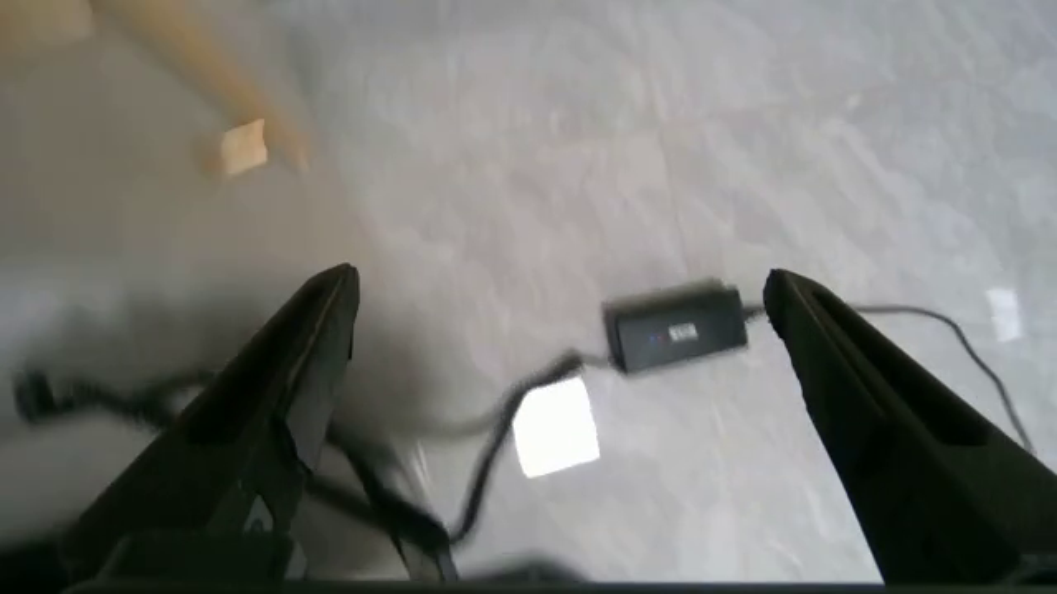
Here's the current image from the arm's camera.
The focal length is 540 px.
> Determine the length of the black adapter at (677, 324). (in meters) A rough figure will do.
0.21 m
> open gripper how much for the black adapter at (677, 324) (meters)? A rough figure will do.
0.11 m
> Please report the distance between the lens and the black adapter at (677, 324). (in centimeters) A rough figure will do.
81 cm
